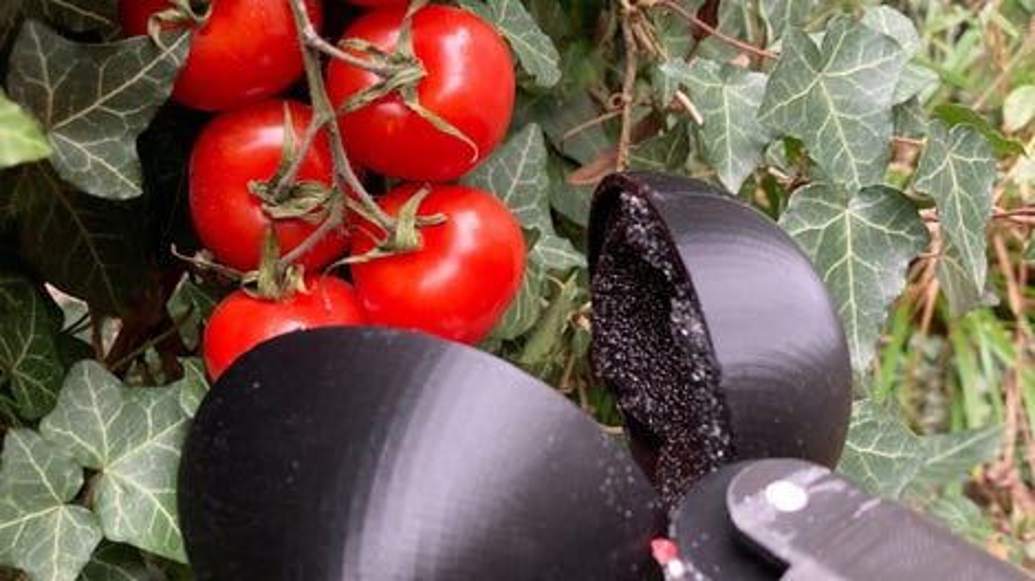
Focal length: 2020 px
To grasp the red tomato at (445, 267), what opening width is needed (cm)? 4.2cm
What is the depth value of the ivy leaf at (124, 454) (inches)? 21.2in
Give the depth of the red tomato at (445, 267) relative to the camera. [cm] 48.8cm
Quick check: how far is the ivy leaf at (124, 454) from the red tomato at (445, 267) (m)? 0.113m
